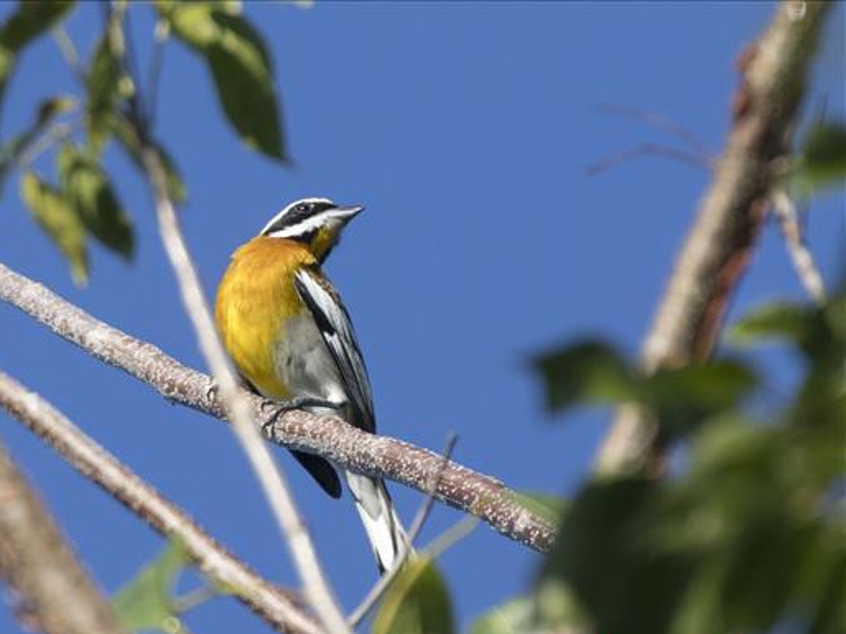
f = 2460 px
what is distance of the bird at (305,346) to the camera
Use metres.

Somewhere near 0.974 metres.

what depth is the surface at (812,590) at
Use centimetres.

Close to 42.4 centimetres.

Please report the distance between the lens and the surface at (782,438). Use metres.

Roughly 0.416 metres.

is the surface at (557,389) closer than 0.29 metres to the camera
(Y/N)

N.

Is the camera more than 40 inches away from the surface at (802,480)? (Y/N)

N.

